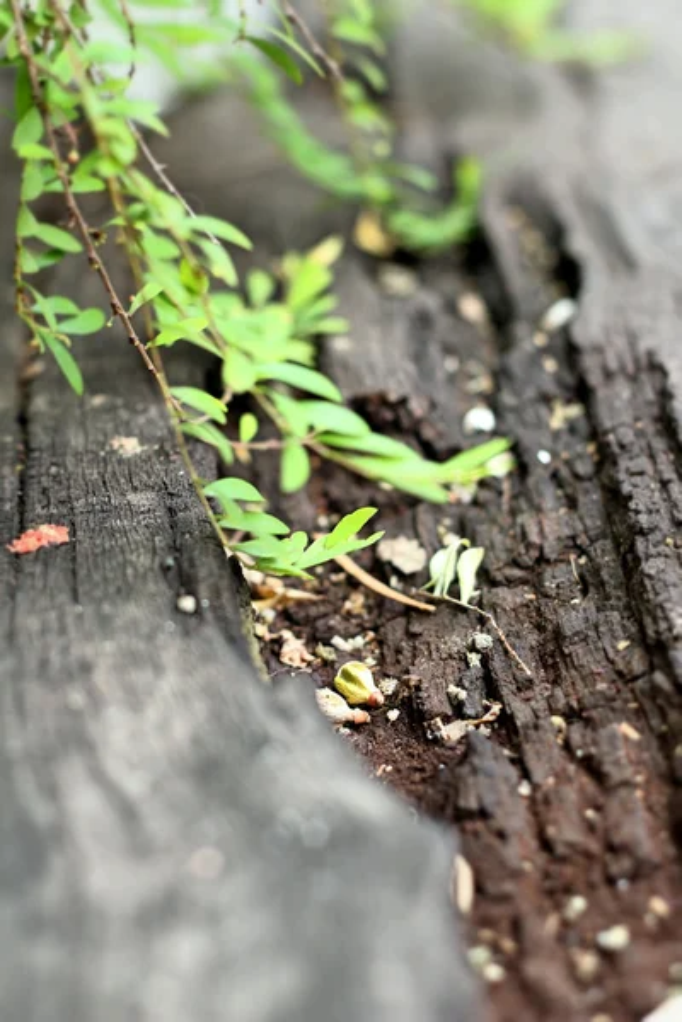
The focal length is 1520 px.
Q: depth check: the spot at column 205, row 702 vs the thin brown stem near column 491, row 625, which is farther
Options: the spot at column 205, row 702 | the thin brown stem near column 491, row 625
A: the thin brown stem near column 491, row 625
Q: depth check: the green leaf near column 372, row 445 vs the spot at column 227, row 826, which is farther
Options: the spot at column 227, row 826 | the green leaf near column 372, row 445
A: the green leaf near column 372, row 445
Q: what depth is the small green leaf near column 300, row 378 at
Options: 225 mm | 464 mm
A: 225 mm
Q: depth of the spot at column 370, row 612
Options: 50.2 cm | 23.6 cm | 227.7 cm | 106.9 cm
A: 23.6 cm
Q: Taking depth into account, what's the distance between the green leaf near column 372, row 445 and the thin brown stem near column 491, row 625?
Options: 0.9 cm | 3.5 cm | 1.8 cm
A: 3.5 cm
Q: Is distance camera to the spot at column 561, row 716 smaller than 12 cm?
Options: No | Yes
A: No
